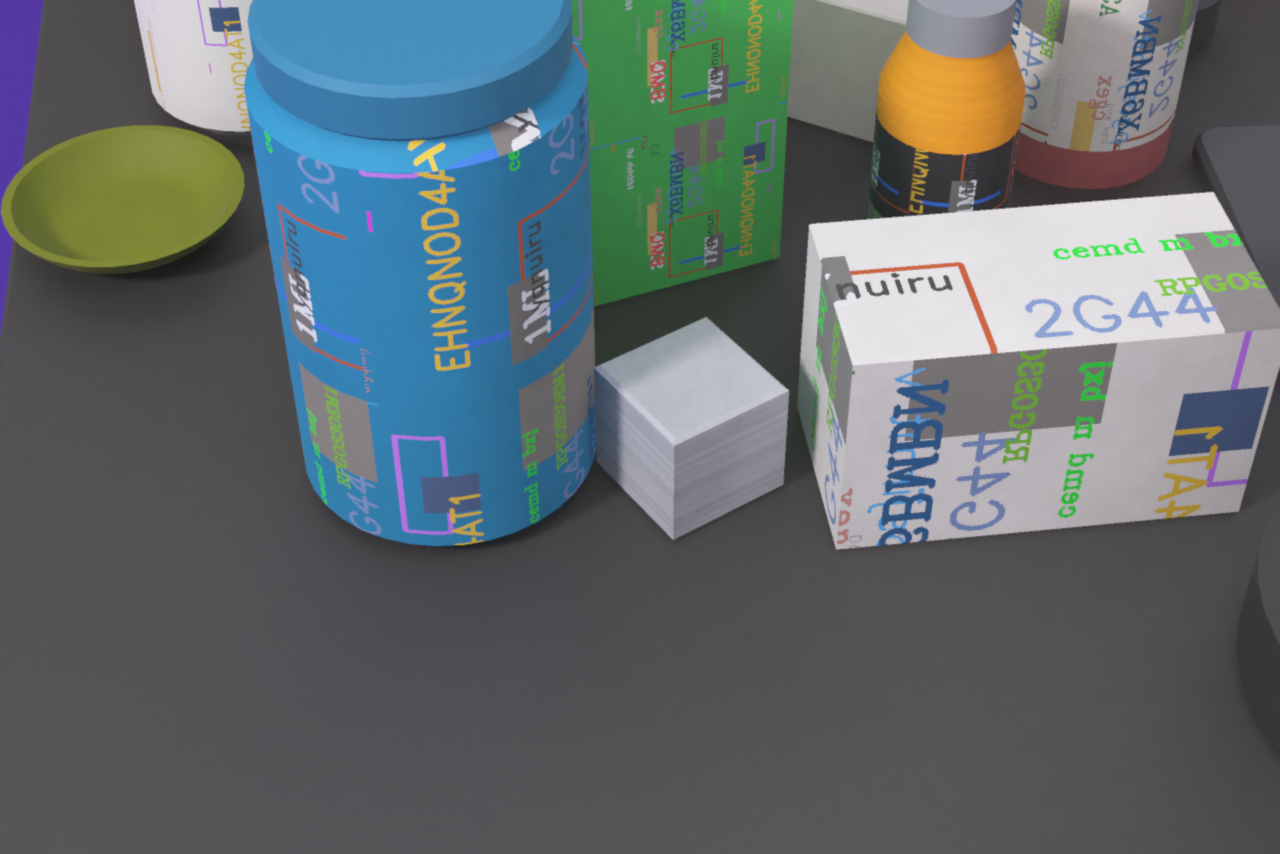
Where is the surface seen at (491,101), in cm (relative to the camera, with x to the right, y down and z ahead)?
(-3.3, -7.3, 45.0)

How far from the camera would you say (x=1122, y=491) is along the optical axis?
1.769 feet

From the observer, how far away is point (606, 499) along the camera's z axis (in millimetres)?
556

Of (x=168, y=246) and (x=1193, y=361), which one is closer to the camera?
(x=1193, y=361)

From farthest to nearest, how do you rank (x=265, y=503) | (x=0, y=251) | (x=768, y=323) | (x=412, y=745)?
(x=0, y=251)
(x=768, y=323)
(x=265, y=503)
(x=412, y=745)

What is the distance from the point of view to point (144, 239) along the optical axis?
638mm

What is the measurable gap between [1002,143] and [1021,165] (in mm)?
94

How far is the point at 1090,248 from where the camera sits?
52.9cm

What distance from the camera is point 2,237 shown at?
1.68 meters

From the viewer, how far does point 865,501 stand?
1.737ft

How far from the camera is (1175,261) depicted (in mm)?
525

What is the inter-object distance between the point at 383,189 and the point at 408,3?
47 millimetres

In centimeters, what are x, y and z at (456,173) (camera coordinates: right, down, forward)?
(-4.2, -5.8, 45.5)

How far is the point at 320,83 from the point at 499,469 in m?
0.12

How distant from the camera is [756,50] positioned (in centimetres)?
57.8

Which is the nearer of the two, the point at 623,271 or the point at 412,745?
the point at 412,745
